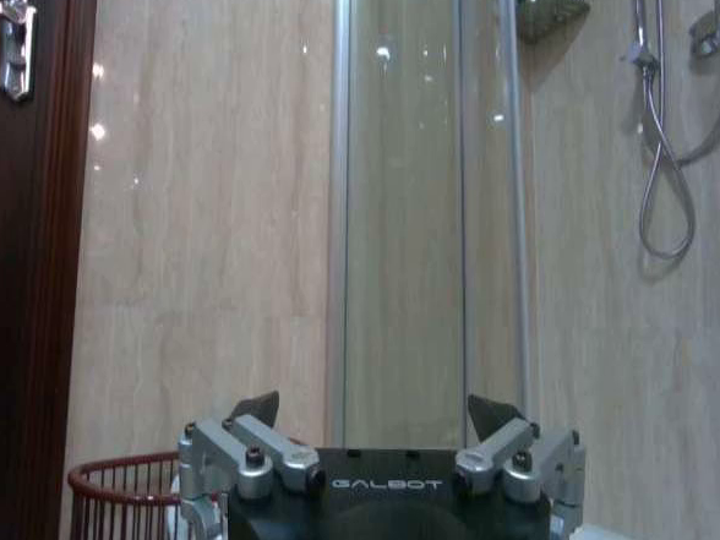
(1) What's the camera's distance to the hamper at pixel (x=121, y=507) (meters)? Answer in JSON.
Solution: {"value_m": 0.533}
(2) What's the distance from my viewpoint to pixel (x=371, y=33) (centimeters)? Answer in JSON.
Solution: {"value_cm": 102.6}
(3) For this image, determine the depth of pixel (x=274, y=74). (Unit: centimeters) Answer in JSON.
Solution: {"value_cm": 92.9}
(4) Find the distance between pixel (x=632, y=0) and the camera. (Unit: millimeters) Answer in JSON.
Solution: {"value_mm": 1264}
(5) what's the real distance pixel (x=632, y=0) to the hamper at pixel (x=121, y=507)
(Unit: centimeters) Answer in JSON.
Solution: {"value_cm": 166.1}
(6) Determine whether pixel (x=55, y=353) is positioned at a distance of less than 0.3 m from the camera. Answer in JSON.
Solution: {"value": false}
